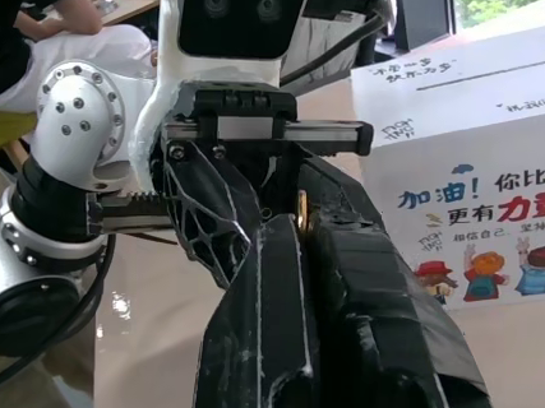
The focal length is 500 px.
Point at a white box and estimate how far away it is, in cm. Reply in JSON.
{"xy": [516, 170], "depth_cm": 29.5}
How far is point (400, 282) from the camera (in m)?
0.066
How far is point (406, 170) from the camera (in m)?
0.309
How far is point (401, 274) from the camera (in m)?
0.068
